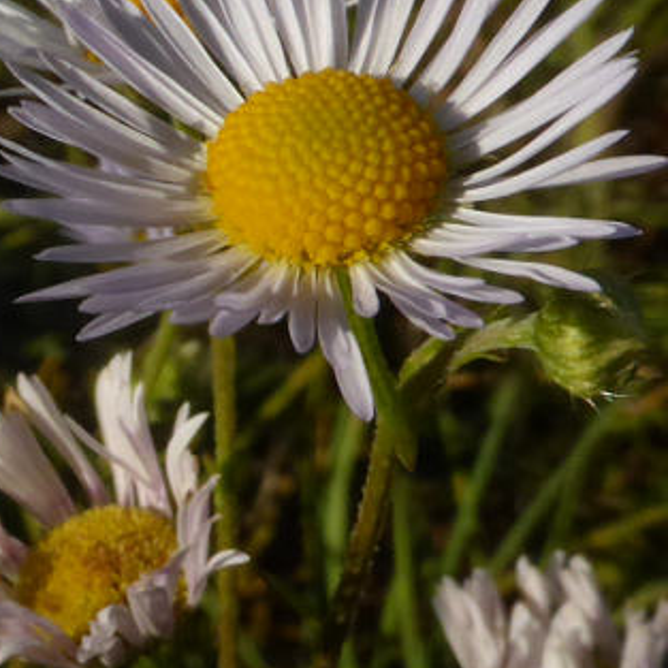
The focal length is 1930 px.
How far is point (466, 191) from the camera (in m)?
0.07
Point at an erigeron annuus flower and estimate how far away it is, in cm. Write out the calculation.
Location: (319, 135)
Endpoints: (5, 173), (632, 71)
Size in pixels = √((632 - 5)² + (173 - 71)²) = 635 px
True size ≈ 2.1 cm
Distance = focal length · true size / size in pixels = 1930 · 2.1 / 635 = 6.4 cm
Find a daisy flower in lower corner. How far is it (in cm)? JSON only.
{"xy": [77, 547], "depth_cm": 6.5}
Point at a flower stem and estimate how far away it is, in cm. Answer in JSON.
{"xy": [225, 543], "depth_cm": 6.4}
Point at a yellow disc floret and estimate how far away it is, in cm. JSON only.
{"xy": [325, 169], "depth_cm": 6.3}
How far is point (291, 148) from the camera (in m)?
0.06
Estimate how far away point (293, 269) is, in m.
0.06
